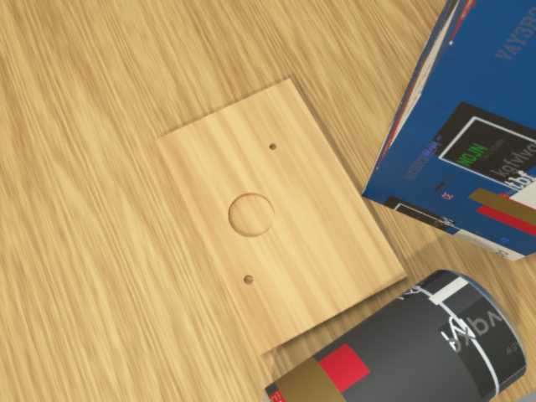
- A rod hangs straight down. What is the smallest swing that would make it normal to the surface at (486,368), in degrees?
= 26
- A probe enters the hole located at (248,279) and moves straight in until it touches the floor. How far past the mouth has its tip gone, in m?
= 0.006
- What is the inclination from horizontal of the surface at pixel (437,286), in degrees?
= 55
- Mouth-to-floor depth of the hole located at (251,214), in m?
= 0.005
